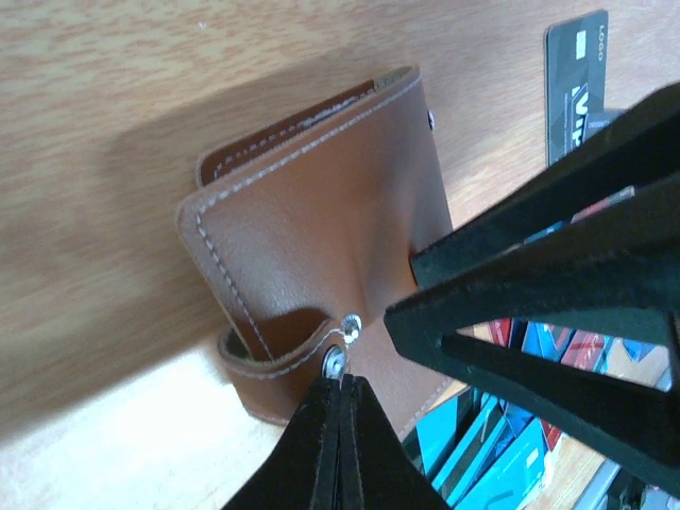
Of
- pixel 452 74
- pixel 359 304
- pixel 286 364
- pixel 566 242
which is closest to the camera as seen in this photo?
pixel 566 242

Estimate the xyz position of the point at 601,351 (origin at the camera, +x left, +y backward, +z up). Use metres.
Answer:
(-0.181, -0.282, -0.068)

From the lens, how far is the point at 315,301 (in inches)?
4.00

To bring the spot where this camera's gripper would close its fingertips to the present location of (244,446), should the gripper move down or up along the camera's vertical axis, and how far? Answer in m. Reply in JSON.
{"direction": "down", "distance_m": 0.022}

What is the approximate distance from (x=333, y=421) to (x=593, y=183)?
8.0cm

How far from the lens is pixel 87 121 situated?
0.079 metres

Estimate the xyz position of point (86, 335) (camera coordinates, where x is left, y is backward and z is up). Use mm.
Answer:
(53, -87, -18)

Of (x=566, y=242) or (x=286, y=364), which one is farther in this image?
(x=286, y=364)

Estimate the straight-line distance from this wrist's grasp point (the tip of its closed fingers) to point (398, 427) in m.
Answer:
0.050

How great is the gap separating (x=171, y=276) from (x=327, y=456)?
5.4 cm

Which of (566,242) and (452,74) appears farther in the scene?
(452,74)

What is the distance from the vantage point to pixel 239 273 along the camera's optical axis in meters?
0.086

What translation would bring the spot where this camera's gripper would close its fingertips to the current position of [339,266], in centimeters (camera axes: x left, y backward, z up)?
(0.0, -1.0, 3.0)

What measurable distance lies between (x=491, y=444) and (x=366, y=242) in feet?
0.489

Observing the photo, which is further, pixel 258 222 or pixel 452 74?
pixel 452 74

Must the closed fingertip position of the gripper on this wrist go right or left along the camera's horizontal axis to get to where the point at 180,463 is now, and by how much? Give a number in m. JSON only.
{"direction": "left", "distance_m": 0.041}

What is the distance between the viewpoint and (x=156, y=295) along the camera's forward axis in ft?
0.309

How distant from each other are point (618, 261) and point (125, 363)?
98mm

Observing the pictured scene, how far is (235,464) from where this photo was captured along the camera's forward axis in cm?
11.8

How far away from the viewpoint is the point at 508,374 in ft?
0.312

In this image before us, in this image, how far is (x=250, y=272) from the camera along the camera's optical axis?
8.8 cm

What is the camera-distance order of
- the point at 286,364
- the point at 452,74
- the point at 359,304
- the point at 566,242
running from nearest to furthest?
1. the point at 566,242
2. the point at 286,364
3. the point at 359,304
4. the point at 452,74

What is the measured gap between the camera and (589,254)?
65 mm

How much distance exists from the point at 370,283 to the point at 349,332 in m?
0.015

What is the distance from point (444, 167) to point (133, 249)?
0.341 feet

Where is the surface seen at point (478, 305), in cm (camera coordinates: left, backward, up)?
(-2.9, -8.6, -1.1)

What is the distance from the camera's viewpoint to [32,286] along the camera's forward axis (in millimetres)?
79
